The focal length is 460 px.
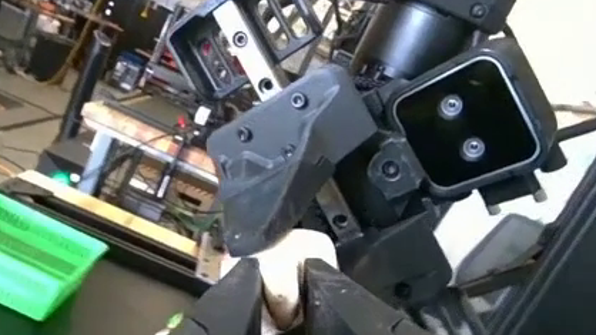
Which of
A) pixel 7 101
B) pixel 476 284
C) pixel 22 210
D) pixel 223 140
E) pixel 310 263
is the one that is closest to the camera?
pixel 310 263

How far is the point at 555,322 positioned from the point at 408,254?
0.67m

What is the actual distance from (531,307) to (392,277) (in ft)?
2.06

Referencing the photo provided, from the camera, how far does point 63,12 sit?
4.53 m

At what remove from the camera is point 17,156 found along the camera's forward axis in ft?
9.98

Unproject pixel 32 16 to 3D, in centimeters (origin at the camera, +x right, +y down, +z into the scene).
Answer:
(-272.0, -155.4, 453.2)

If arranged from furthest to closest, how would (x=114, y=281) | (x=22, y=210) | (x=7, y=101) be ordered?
(x=7, y=101) → (x=114, y=281) → (x=22, y=210)

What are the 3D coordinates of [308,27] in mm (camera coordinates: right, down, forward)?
(3, -52, 179)

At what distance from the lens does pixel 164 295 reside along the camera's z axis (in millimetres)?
568

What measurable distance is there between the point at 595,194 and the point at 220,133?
2.242ft

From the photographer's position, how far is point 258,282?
0.292ft

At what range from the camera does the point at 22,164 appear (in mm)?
2948

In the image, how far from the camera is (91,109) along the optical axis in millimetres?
1582

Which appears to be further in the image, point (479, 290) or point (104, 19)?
point (104, 19)

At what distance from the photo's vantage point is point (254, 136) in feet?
0.56

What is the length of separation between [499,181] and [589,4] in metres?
3.05

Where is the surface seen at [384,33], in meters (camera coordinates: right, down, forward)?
(0.042, -0.067, 0.242)

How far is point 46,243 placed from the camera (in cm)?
48.8

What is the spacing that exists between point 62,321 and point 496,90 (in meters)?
0.43

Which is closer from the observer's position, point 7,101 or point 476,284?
point 476,284

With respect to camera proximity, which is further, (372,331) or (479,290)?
(479,290)

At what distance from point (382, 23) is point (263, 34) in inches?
3.27

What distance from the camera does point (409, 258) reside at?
0.17 metres
